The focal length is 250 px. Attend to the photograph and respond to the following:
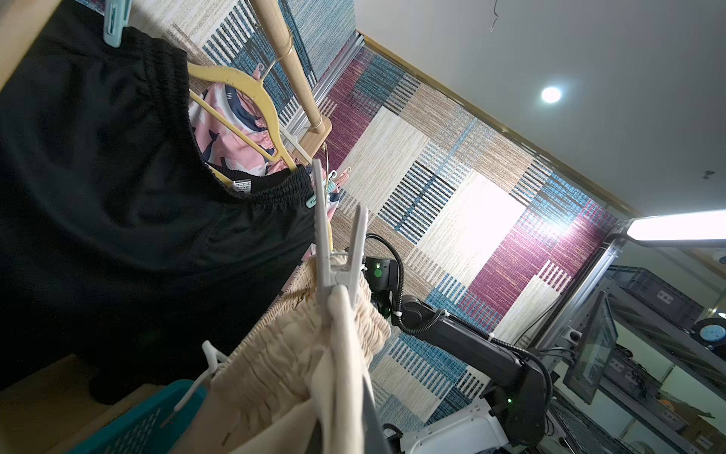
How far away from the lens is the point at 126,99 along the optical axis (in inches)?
10.98

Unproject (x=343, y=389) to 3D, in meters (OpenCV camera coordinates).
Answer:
(-0.002, 0.043, 0.069)

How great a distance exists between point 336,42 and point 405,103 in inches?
11.11

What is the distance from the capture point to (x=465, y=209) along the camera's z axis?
79.1 cm

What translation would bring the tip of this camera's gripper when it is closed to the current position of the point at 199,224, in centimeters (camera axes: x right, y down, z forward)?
(-20.3, -4.5, 24.5)

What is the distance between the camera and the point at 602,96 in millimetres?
1486

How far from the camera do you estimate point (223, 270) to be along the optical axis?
363 mm

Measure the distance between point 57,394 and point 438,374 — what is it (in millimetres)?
794

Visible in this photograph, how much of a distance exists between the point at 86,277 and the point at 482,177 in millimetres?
891

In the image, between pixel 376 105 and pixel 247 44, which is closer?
pixel 247 44

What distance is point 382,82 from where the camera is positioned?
846 mm

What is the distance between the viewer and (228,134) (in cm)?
47.8

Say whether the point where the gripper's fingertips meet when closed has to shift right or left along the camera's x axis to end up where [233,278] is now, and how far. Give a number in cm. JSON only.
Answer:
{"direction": "left", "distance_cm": 17.6}

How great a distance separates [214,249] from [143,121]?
0.529ft

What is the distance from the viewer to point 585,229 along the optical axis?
0.751 meters

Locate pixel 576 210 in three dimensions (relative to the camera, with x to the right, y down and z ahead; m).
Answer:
(0.674, -0.026, 0.757)

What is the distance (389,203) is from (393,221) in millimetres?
56

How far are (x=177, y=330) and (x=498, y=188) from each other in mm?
856

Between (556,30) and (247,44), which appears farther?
(556,30)

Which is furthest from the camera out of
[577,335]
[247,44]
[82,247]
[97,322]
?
[577,335]

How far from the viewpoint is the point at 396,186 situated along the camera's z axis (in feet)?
2.690

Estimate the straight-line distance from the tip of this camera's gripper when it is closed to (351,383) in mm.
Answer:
26

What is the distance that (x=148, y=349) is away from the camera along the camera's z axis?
365 millimetres

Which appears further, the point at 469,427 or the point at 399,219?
the point at 399,219

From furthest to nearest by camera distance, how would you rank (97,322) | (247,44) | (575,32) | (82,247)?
(575,32) → (247,44) → (97,322) → (82,247)

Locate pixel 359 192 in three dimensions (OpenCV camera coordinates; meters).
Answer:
(0.027, -0.086, 0.833)

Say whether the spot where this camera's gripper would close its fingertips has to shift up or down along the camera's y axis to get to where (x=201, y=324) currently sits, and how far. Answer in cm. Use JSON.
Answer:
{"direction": "down", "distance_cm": 9.7}
